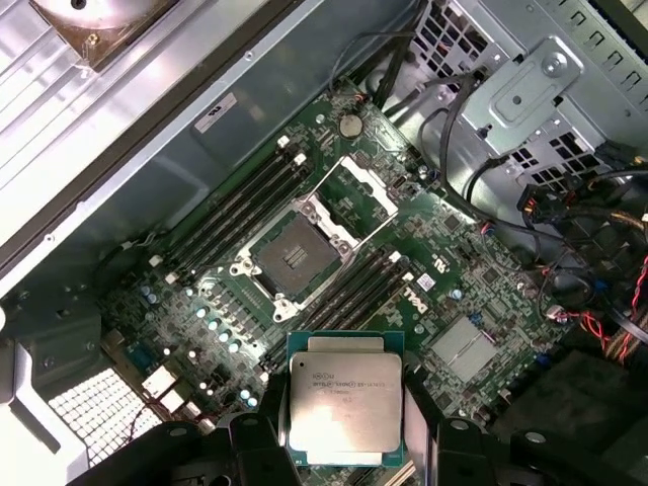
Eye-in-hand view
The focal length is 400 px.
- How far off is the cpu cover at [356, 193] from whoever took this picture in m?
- ~0.353 metres
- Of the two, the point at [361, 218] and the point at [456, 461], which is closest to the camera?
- the point at [456, 461]
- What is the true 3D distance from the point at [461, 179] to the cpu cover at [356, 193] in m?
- ~0.100 metres
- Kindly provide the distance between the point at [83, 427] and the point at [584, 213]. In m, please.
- ~0.356 metres
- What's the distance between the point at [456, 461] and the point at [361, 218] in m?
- ~0.275 metres
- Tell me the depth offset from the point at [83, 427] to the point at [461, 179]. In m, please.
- ~0.128 metres
